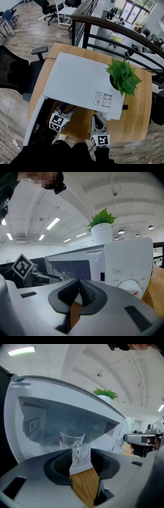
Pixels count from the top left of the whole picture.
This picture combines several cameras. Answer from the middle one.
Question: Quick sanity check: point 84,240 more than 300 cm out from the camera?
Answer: Yes

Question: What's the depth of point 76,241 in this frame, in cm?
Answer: 673.1 cm

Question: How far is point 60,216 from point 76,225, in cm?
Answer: 195.7 cm

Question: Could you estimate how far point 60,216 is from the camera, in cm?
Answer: 283.2 cm

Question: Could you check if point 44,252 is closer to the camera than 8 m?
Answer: Yes

